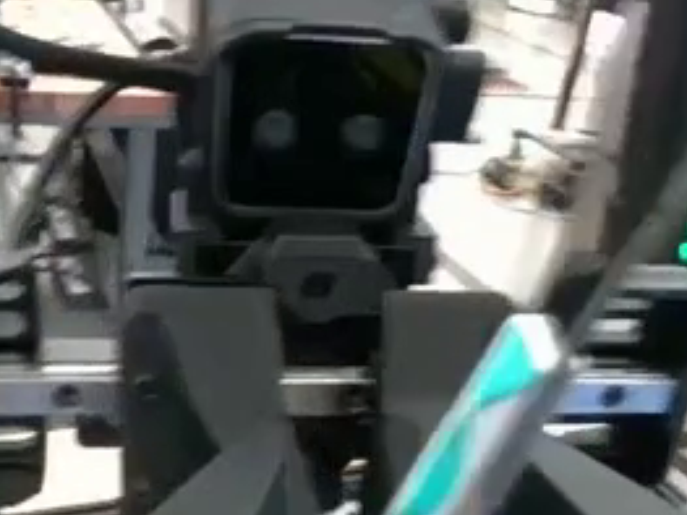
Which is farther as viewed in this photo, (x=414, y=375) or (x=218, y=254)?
(x=218, y=254)

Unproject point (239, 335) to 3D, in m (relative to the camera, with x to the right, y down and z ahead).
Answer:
(-0.020, 0.015, 0.162)

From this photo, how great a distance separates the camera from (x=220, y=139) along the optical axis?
0.604 feet

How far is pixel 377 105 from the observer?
185 mm

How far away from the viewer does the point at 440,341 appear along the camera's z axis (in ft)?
0.574

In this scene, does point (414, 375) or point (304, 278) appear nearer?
point (414, 375)

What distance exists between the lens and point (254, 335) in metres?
0.163

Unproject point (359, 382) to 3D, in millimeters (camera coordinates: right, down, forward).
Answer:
(3, 28, 190)

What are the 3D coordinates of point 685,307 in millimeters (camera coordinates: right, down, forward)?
(80, 12, 201)

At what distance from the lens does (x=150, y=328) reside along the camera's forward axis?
159mm

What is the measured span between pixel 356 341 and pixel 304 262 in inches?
0.89

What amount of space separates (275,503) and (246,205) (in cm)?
11.2

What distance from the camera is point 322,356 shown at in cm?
19.5

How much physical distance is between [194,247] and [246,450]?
0.361 feet

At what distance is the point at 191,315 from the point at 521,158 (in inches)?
183.28

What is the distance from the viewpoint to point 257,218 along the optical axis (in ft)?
0.633

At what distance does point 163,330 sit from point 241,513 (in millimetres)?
85

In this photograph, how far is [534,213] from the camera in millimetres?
4291

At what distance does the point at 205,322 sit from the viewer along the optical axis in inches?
6.35

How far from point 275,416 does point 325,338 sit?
42 millimetres
